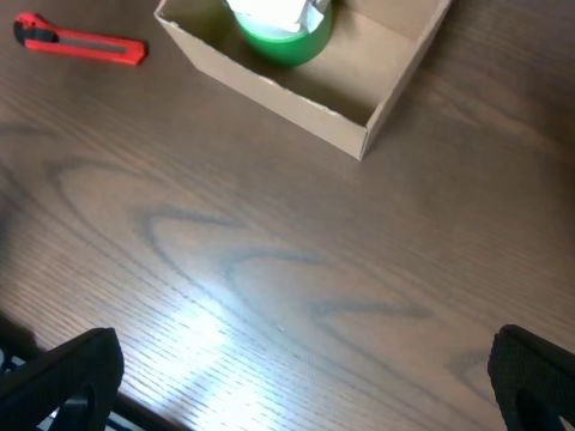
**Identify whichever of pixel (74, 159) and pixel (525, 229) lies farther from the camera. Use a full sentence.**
Between pixel (74, 159) and pixel (525, 229), the more distant from the lens is pixel (74, 159).

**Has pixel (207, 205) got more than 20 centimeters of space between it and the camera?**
Yes

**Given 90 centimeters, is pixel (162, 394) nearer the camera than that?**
Yes

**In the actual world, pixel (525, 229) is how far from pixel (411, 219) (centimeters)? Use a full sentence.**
distance from pixel (525, 229) to pixel (411, 219) is roughly 10.4 centimeters

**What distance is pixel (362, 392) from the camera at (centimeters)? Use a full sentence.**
Relative to the camera, pixel (362, 392) sits at a depth of 35.5 centimeters.

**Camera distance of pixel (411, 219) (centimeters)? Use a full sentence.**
The range from the camera to pixel (411, 219) is 36.1 centimeters.

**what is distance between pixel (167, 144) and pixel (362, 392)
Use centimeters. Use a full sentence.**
The Euclidean distance from pixel (167, 144) to pixel (362, 392) measures 30.4 centimeters.

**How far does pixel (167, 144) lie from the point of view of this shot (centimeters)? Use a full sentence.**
The camera is separated from pixel (167, 144) by 39.6 centimeters.

